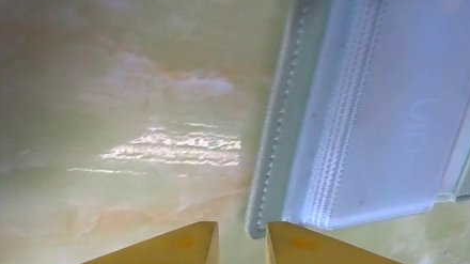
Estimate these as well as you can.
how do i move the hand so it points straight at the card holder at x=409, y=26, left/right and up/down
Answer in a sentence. The move is 2.0 inches to the right and 1.0 inches up.
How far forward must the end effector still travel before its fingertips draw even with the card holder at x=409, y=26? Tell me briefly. About 2.0 inches, forward only.
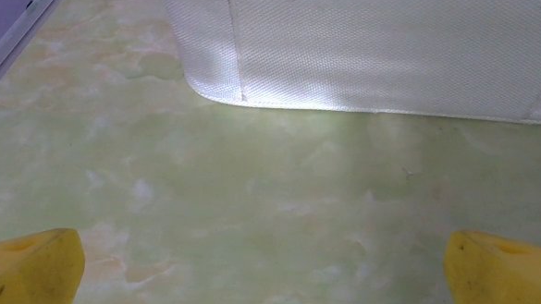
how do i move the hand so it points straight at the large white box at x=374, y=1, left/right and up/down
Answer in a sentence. The move is 1.9 inches to the right and 1.5 inches up.
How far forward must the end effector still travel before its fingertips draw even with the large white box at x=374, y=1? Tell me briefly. About 3.7 inches, forward only.
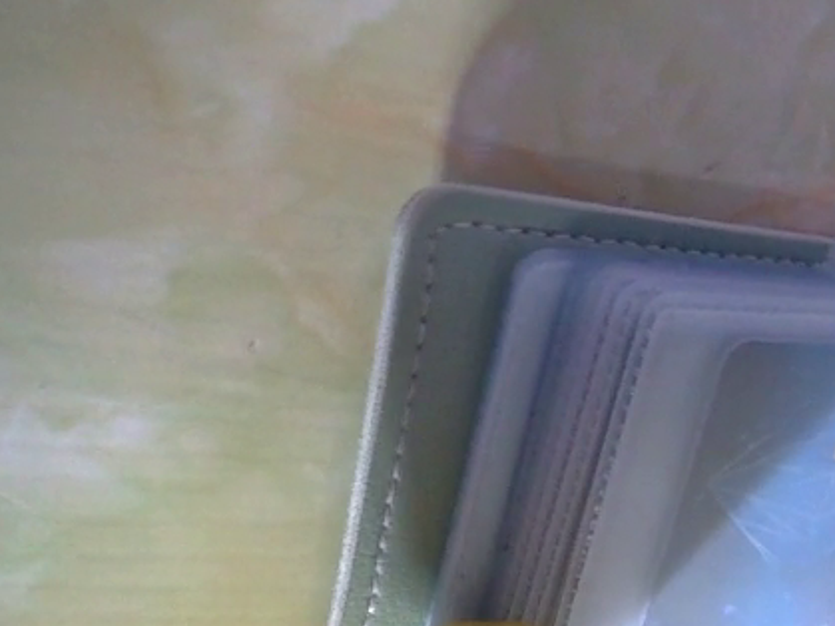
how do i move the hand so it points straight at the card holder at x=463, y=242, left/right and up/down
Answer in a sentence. The move is 0.1 inches to the left and 1.8 inches up.
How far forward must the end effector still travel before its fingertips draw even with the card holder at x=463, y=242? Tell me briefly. About 0.3 inches, forward only.
